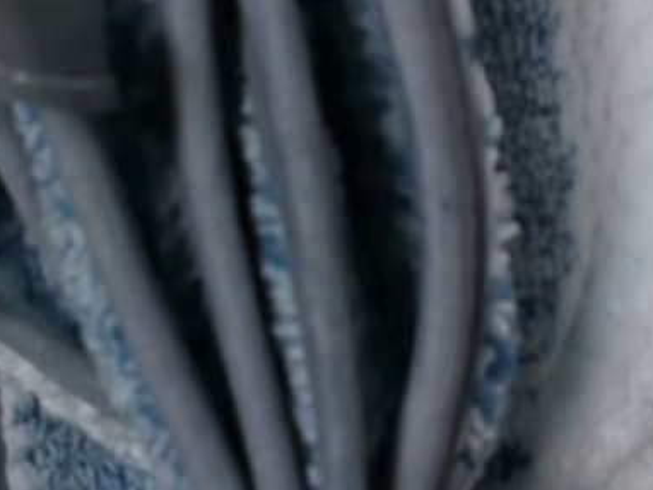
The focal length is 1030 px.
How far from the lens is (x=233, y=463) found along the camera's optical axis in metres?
0.086

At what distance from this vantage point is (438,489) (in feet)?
0.286

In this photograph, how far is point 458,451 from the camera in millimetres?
88

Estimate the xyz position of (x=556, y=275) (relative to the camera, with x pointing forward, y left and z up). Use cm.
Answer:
(11.3, -2.5, -0.3)

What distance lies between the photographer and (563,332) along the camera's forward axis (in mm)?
114

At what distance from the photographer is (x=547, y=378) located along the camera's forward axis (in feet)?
0.372

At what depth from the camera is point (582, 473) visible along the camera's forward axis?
112 millimetres

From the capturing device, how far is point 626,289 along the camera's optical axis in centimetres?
11.3

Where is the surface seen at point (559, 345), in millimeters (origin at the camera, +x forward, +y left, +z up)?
(113, -25, -11)

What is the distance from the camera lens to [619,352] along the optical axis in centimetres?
11.2

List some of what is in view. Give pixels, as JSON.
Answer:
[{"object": "stacked grey hems", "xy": [298, 414]}]
